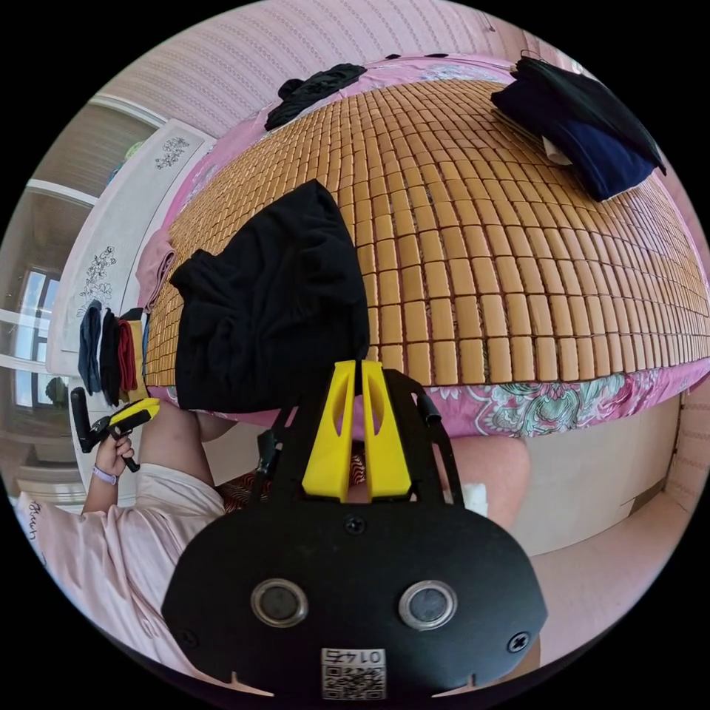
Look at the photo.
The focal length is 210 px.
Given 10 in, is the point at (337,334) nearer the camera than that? yes
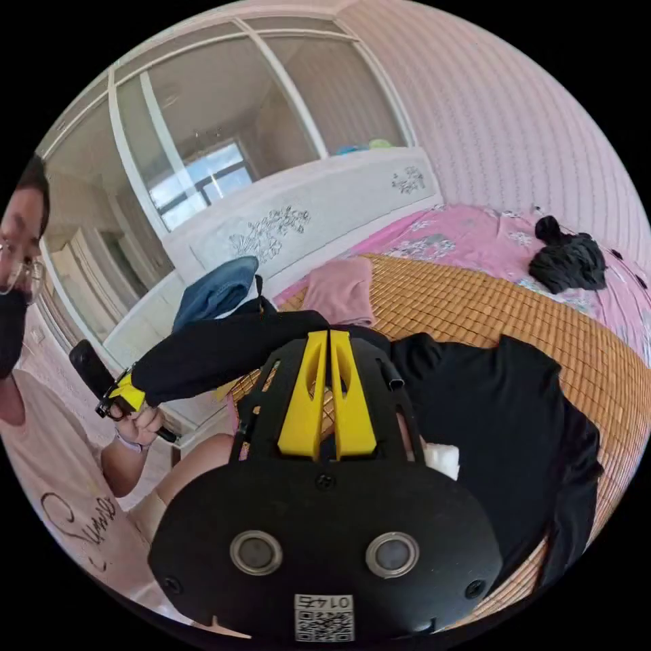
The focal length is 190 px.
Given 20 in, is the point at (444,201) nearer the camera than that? no
